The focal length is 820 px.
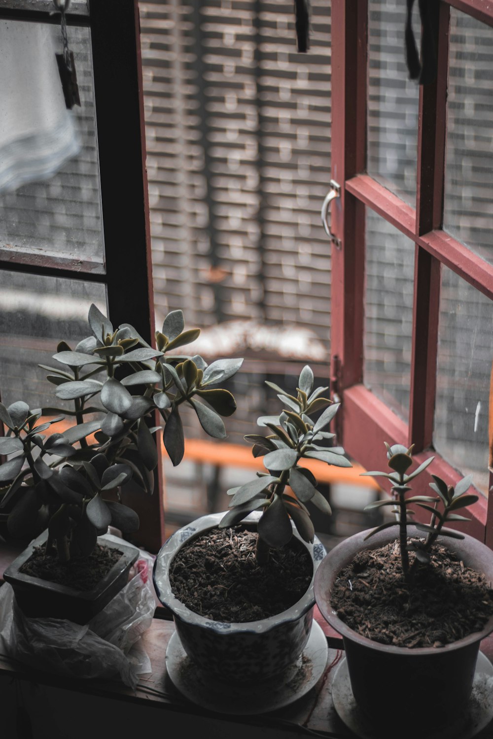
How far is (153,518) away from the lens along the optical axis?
1.70 m

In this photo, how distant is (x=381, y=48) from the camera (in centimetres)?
170

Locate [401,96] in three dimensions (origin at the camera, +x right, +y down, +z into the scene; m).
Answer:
(0.31, -0.55, 1.65)

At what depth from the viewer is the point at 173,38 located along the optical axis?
147 inches

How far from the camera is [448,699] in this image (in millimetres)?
1259

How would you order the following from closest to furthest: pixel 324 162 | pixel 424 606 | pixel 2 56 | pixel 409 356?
pixel 424 606, pixel 2 56, pixel 409 356, pixel 324 162

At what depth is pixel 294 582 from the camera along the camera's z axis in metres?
1.37

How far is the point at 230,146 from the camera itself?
3836 millimetres

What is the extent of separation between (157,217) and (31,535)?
2.57m

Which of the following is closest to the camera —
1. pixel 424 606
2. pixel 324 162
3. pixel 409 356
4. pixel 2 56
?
pixel 424 606

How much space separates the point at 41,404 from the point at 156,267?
2489mm

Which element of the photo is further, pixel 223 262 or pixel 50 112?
pixel 223 262

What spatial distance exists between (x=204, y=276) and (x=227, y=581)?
113 inches

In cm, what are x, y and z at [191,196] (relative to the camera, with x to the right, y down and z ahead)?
(-27, -85, 399)

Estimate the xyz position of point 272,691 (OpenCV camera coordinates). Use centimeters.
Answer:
(5, 57, 145)

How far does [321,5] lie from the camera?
3510 mm

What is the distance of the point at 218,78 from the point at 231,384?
4.79 feet

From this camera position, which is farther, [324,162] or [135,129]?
[324,162]

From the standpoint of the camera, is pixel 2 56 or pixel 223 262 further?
pixel 223 262

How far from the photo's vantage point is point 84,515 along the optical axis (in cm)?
134

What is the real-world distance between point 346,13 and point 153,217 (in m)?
2.46

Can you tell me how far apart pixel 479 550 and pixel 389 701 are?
28 centimetres

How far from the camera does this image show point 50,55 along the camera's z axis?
1.44 metres
